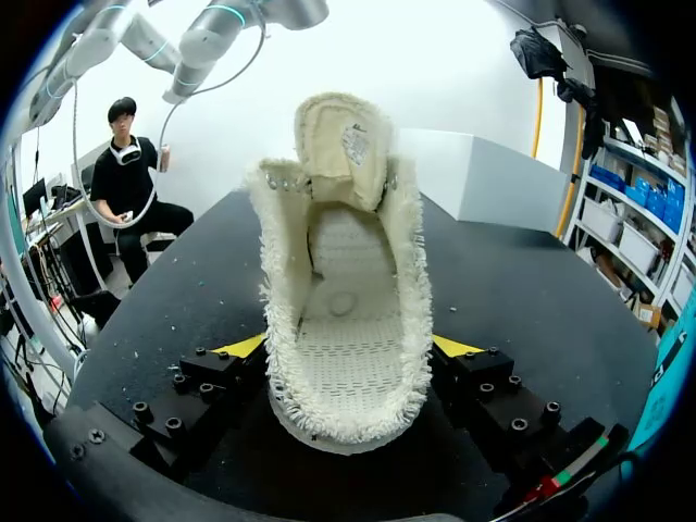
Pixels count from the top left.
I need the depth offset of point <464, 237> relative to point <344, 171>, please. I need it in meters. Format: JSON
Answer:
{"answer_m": 0.12}
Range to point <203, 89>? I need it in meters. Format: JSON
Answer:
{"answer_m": 1.01}
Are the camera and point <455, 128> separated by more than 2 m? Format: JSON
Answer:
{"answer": false}
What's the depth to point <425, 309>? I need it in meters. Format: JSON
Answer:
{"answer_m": 0.09}
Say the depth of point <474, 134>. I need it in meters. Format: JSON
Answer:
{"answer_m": 1.30}
